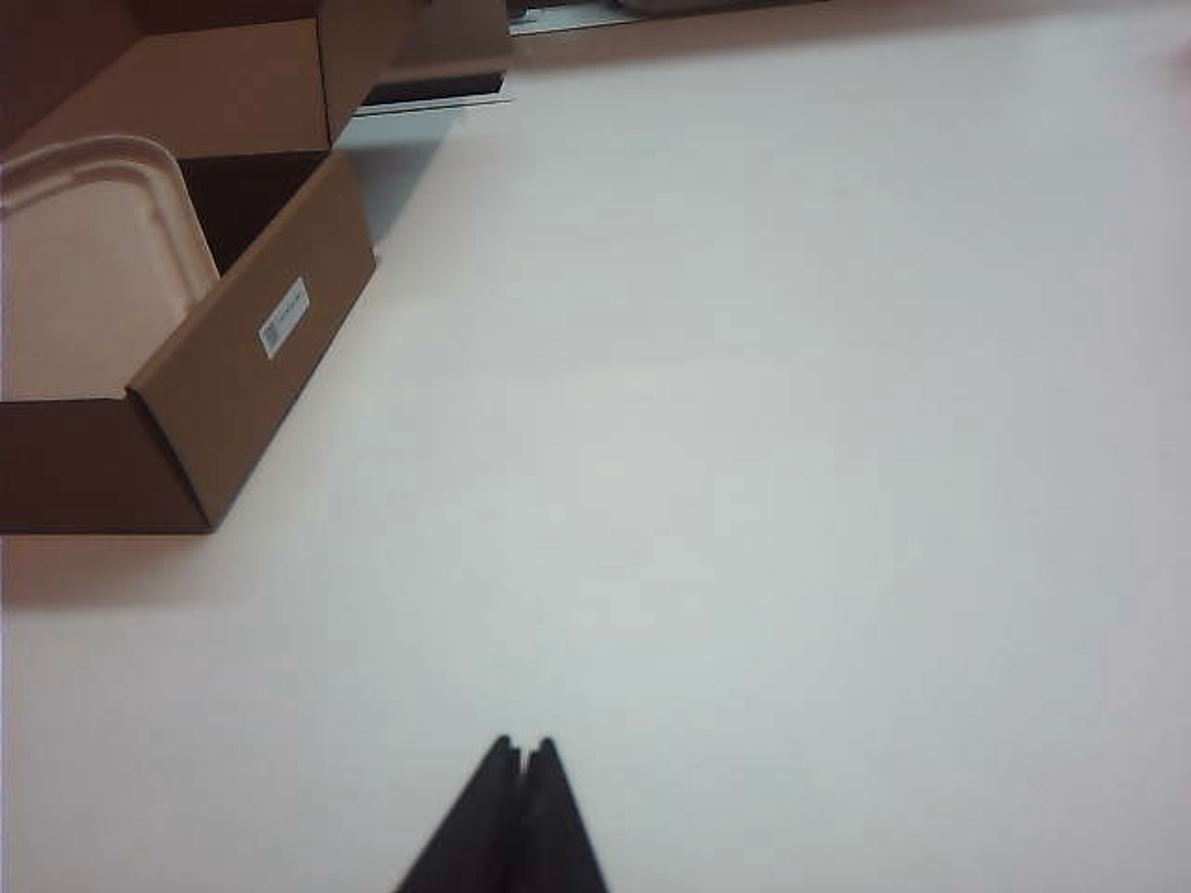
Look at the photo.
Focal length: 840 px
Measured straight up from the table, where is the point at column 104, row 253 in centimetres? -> It's 4.6 centimetres up.
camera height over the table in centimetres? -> The camera is at 20.2 centimetres.
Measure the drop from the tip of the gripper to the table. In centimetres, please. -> The drop is 11.3 centimetres.
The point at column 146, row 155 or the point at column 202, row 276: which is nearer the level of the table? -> It's the point at column 202, row 276.
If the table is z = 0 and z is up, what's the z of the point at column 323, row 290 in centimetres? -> Its height is 2.3 centimetres.
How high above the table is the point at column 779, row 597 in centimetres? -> Its height is 0.0 centimetres.
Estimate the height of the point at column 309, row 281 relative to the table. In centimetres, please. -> Its height is 3.3 centimetres.
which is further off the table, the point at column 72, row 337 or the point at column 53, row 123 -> It's the point at column 53, row 123.
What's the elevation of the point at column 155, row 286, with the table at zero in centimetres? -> Its height is 4.0 centimetres.
